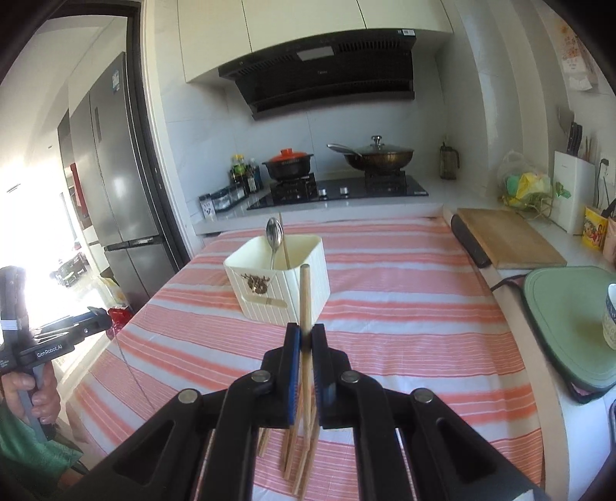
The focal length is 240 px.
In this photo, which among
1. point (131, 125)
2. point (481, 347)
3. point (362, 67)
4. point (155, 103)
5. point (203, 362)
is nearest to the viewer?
point (481, 347)

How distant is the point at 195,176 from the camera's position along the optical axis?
99.1 cm

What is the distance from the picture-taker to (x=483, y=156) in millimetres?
649

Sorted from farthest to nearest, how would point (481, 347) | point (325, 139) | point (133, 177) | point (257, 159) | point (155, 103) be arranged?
point (257, 159) > point (325, 139) > point (133, 177) > point (155, 103) > point (481, 347)

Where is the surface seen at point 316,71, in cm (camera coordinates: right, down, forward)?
(6.2, -94.0, 85.5)

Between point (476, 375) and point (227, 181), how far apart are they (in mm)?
1384

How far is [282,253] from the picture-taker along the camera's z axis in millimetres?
468

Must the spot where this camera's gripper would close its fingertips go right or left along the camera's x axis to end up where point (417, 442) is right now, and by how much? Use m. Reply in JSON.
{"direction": "right", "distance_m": 0.029}

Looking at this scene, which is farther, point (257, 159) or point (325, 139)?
point (257, 159)

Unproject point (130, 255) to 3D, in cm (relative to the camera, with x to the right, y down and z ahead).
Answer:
(-107.1, -6.6, 117.7)

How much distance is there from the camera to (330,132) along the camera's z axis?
117.2cm

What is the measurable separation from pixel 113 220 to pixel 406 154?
1.600m

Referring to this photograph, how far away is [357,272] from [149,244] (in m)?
1.092

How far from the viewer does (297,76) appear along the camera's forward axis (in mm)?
892

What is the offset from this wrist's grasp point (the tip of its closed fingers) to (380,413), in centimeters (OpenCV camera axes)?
(2.0, 0.3, -7.7)

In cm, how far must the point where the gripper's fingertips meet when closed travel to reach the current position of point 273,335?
30.1

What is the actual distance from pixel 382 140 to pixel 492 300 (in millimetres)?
1080

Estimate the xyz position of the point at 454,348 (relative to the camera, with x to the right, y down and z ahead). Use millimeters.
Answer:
(235, 128, 300)

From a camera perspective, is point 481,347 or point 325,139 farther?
point 325,139

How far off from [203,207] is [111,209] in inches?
26.87

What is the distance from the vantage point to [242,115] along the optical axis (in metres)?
1.213

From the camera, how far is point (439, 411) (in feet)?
0.163

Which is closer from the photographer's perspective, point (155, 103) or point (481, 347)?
point (481, 347)

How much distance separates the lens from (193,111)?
91.3 cm

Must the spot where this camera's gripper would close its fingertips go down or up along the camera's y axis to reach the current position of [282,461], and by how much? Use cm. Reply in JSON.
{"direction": "down", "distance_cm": 19.7}

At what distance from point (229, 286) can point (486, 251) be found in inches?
23.87

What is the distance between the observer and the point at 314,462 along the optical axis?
8.14 inches
